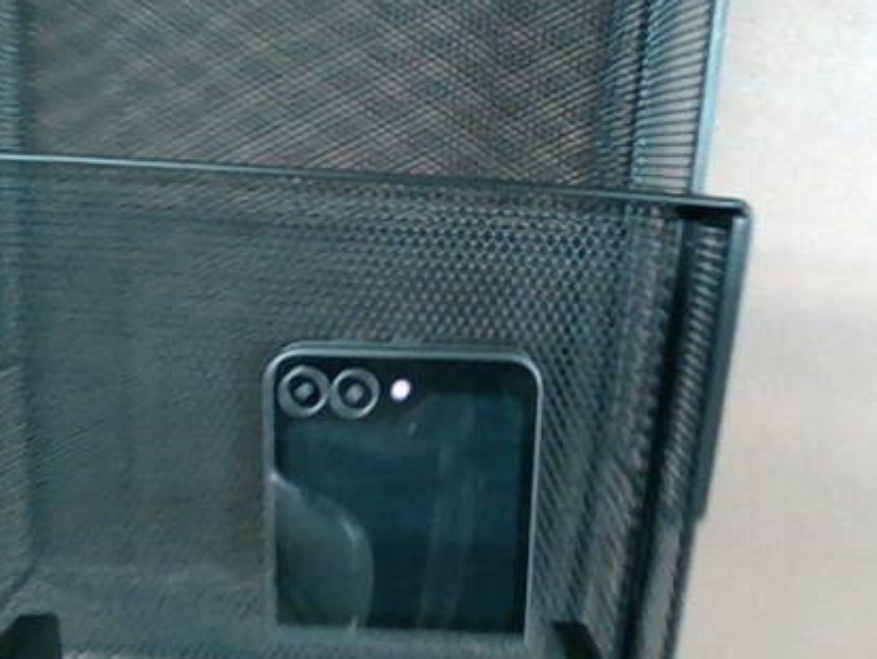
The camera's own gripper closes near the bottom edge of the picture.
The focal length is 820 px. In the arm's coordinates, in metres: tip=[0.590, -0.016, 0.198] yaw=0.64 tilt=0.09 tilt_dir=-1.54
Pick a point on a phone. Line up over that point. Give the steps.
Phone: pixel (398, 449)
Going straight down, the gripper lands at: (332, 524)
Gap right in the image ≈ 0.018 m
Gap up in the image ≈ 0.022 m
Image right, in the arm's axes = (cos(yaw), sin(yaw)) = (cos(0.64), sin(0.64)) = (0.802, 0.597)
Image up, in the arm's axes = (-sin(yaw), cos(yaw)) = (-0.597, 0.802)
Move = gap right · image right + gap up · image up = 0.018 · (0.802, 0.597) + 0.022 · (-0.597, 0.802) = (0.001, 0.028) m
New position = tip + move = (0.590, -0.016) + (0.001, 0.028) = (0.591, 0.012) m
Length of the move = √(0.001² + 0.028²) = 0.028 m
Lined up before the move (within 0.02 m)? 0.028 ≥ 0.02, so no
